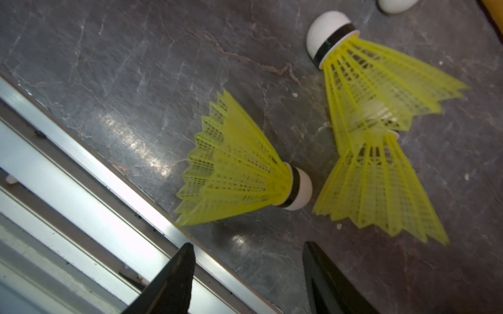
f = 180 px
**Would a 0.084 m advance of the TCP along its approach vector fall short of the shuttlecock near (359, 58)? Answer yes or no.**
no

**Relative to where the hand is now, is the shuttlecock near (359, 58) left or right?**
right

